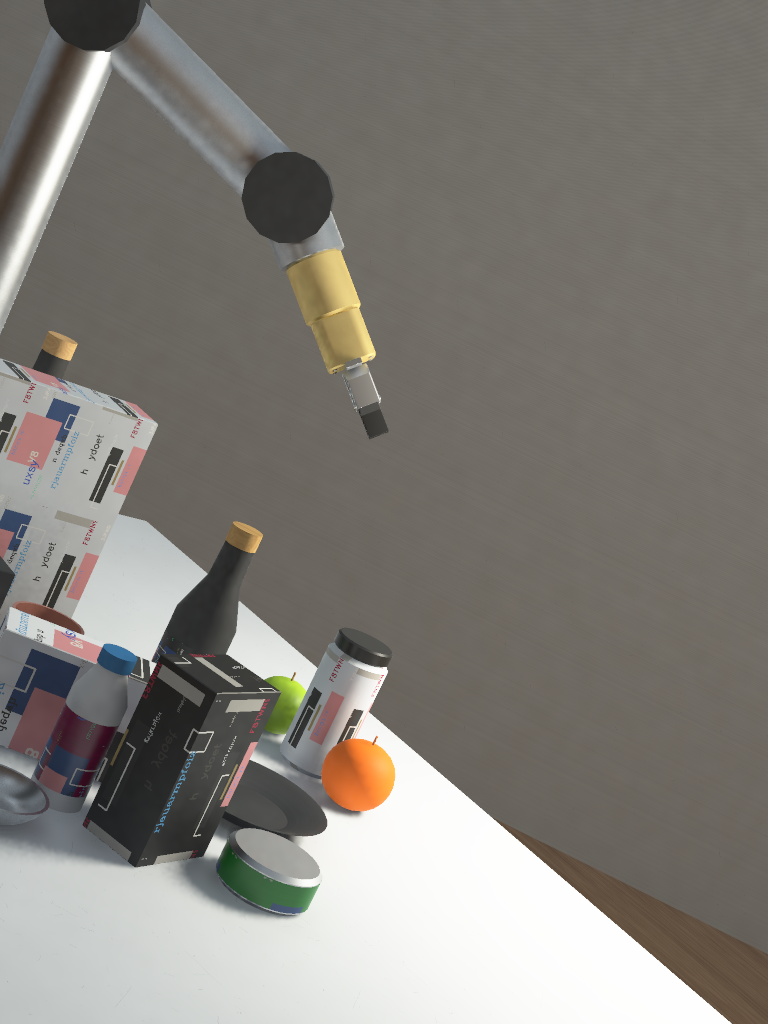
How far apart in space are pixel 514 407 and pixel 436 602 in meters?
0.484

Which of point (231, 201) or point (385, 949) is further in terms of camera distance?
point (231, 201)

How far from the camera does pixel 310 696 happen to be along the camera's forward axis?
174.6 cm

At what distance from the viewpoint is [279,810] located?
160.7cm

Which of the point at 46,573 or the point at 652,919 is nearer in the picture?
the point at 46,573

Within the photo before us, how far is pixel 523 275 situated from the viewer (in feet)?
12.689

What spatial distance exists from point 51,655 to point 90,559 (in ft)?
0.582

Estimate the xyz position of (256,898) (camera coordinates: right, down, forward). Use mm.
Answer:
(-103, 312, 1395)

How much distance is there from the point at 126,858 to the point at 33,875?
0.357 ft

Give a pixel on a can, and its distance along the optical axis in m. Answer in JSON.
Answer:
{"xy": [268, 872], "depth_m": 1.393}

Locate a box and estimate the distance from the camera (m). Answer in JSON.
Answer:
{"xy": [180, 758], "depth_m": 1.355}

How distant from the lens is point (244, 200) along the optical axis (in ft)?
5.868

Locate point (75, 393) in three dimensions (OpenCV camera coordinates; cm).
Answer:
(-27.8, -10.7, 155.6)

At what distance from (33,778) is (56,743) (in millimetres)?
39

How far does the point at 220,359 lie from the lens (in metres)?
3.973

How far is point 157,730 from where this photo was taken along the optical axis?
53.87 inches

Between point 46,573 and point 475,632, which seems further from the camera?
point 475,632

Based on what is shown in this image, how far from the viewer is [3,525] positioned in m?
1.559

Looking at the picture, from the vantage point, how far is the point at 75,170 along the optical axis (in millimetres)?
3955
